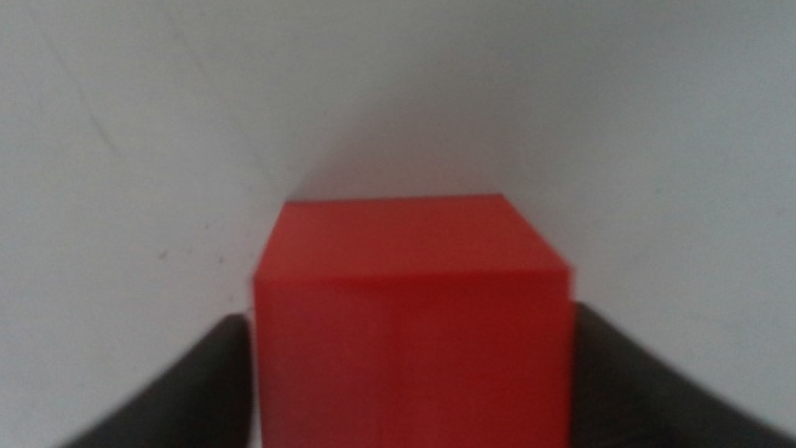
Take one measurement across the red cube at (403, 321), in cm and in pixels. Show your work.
Actual size ≈ 5.2 cm
Opposite edges: (256, 321), (572, 321)
Apparent size = 572 − 256 = 316 px
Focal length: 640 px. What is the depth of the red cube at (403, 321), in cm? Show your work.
Distance from the camera = focal length × actual size ÷ apparent size = 640 × 5.2 ÷ 316 = 10.5 cm
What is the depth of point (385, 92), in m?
0.141
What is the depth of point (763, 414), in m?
0.164
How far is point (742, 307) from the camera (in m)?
0.156
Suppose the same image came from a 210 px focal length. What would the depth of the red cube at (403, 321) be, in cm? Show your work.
Distance from the camera = focal length × actual size ÷ apparent size = 210 × 5.2 ÷ 316 = 3.5 cm
